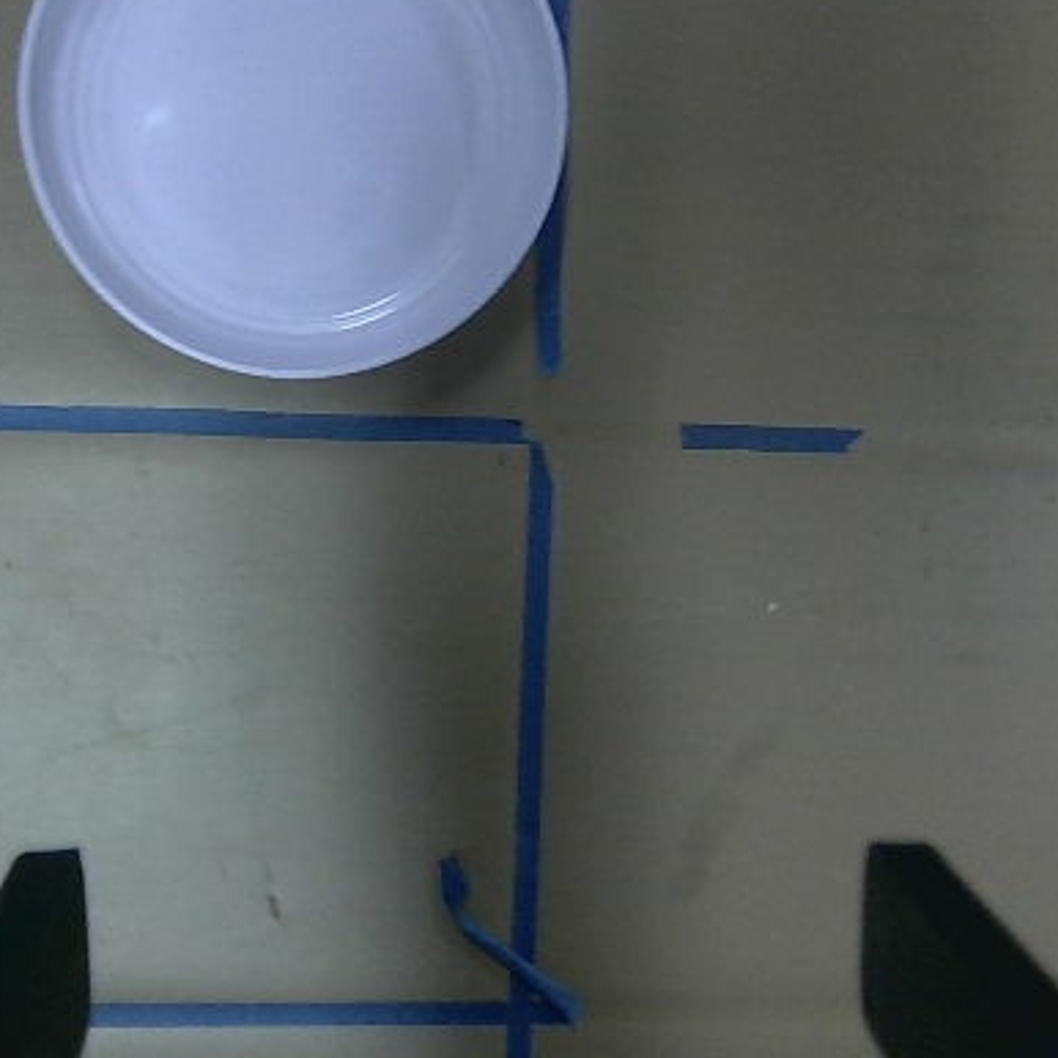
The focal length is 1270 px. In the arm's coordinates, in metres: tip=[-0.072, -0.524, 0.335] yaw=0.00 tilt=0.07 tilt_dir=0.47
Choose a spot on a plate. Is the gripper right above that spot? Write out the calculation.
Plate: at (294, 72)
Where the gripper would land: (361, 485)
Gap right in the picture ≈ -0.024 m
Gap up in the picture ≈ 0.161 m
Picture right, in the arm's axes = (cos(yaw), sin(yaw)) = (cos(0.00), sin(0.00)) = (1.000, 0.000)
Picture up, in the arm's axes = (-sin(yaw), cos(yaw)) = (0.000, 1.000)
Move = gap right × picture right + gap up × picture up = -0.024 × (1.000, 0.000) + 0.161 × (0.000, 1.000) = (-0.024, 0.161) m
Target = tip + move = (-0.072, -0.524) + (-0.024, 0.161) = (-0.096, -0.363) m
Length of the move = √((-0.024)² + 0.161²) = 0.163 m
Lined up (within 0.02 m)? 0.163 ≥ 0.02, so no
